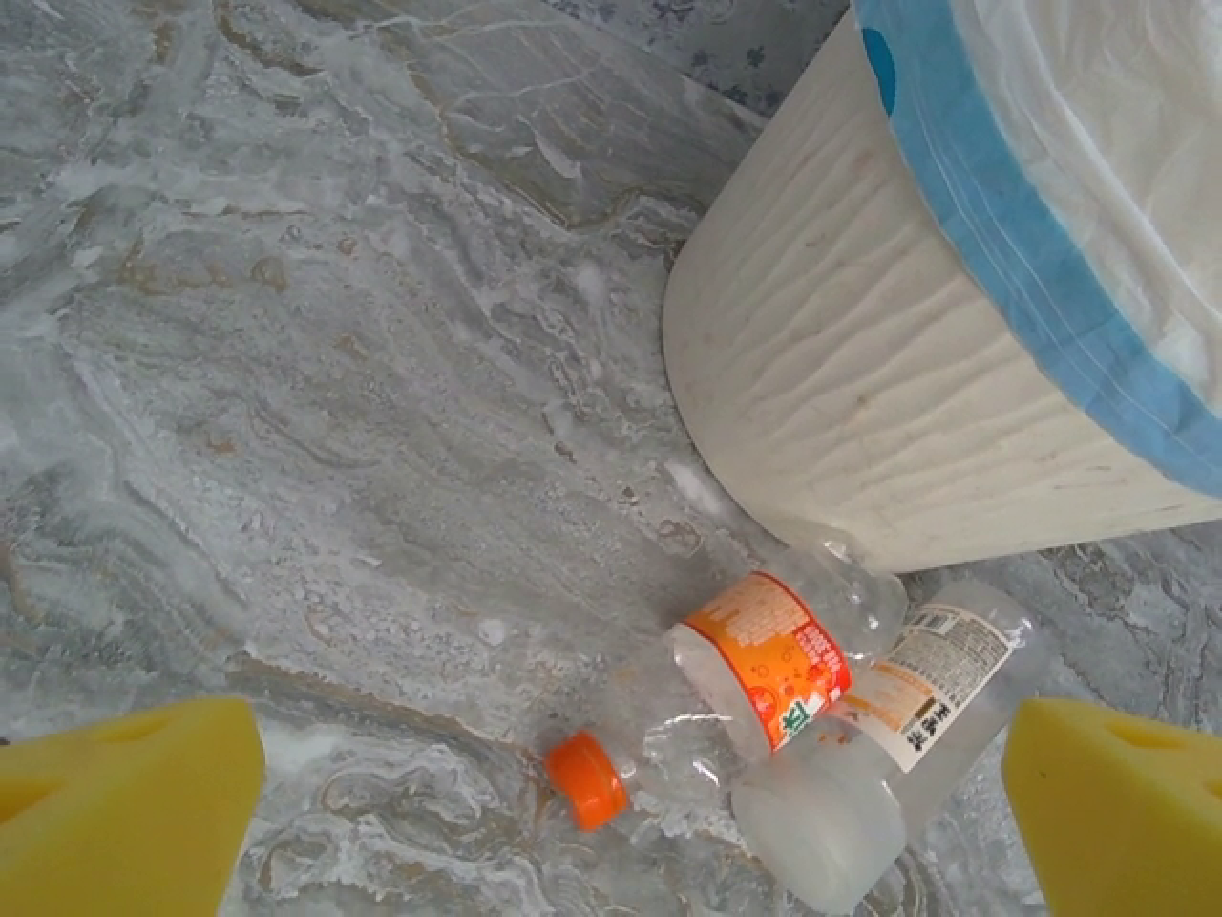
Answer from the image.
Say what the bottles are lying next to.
The bottles are lying on the floor next to the cream bin with the blue rim.
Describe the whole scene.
Two empty plastic bottles lie on a grey marble-patterned floor, one with an orange cap and label and the other with a frosted cap and a pale label. Beside them stands a cream bin with a blue rim and a white liner. Two yellow gripper fingers reach in from the lower left and lower right.
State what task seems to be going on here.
The gripper seems to be about to pick up the empty bottles, probably to throw them in the bin.
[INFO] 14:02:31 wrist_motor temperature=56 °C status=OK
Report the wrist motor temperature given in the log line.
The wrist motor temperature is 56 °C.
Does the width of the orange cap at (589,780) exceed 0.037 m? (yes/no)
no
